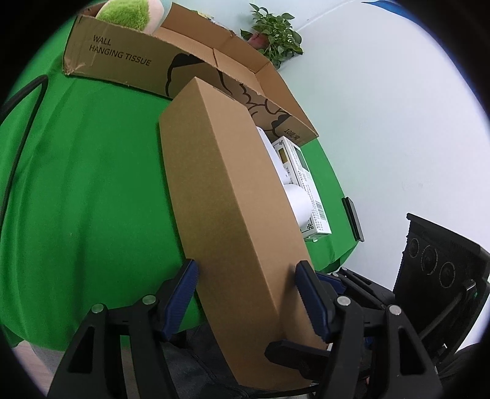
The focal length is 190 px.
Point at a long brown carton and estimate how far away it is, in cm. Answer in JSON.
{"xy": [237, 225], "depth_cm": 10.8}
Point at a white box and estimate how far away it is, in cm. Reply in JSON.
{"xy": [291, 157], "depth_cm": 30.3}
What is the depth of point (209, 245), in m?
0.12
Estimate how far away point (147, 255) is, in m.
0.12
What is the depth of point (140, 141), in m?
0.14
